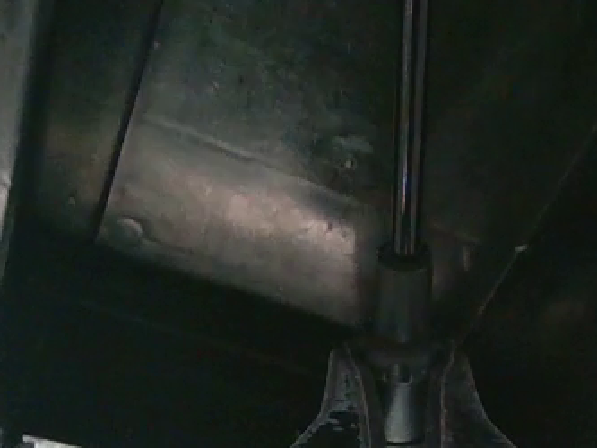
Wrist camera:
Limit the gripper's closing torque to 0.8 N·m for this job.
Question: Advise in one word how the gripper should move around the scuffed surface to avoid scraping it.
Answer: Slowly

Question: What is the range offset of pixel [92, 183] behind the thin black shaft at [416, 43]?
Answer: 80 mm

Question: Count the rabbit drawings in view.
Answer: There are no rabbit drawings in view.

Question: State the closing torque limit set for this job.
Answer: The closing torque limit is 0.8 N·m.

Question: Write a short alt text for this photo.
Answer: Dark shaft above gripper, scuffed surface behind

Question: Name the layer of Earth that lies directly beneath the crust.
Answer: The mantle

